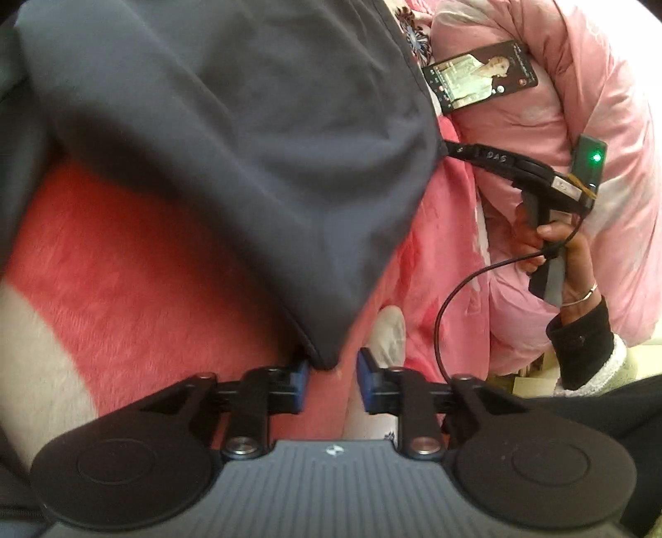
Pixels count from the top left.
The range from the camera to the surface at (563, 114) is 32.3 cm.
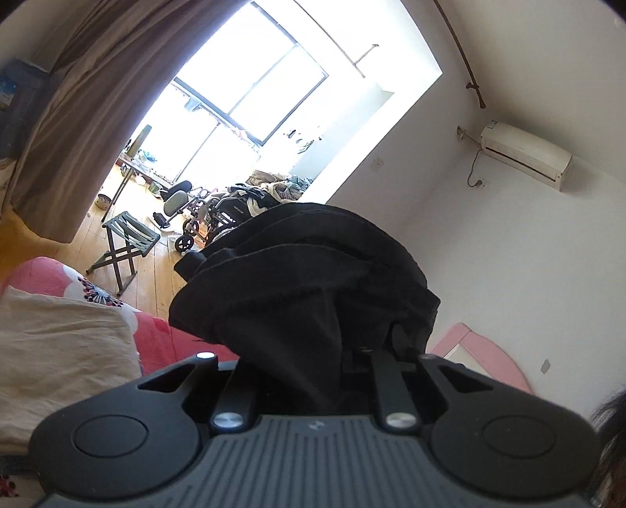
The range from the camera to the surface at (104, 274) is 128.4 cm.
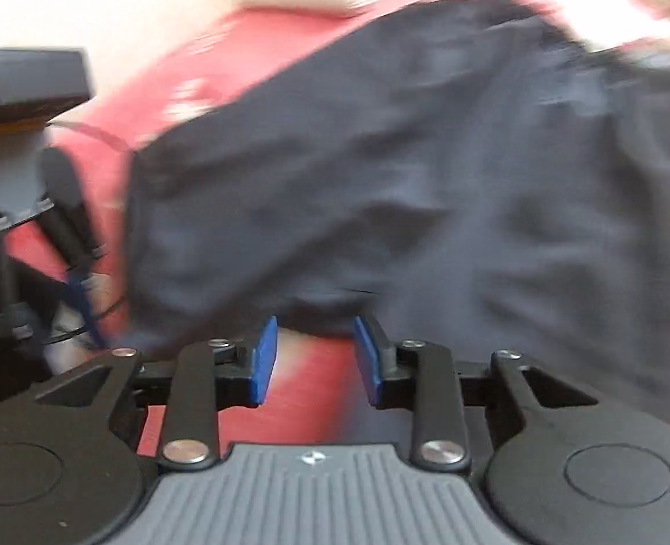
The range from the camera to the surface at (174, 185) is 38.7 cm.
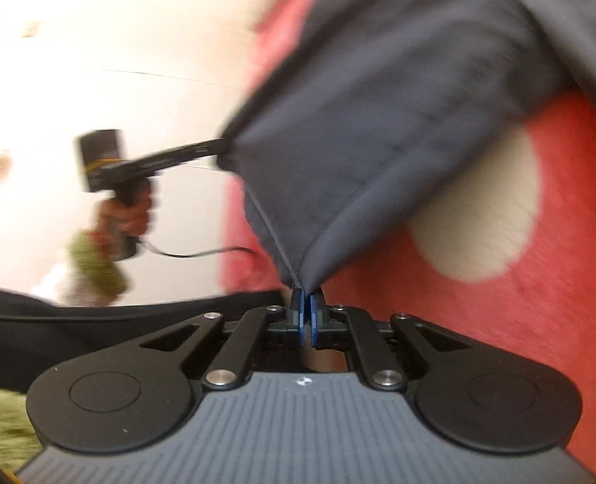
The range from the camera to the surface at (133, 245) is 33.1 cm.
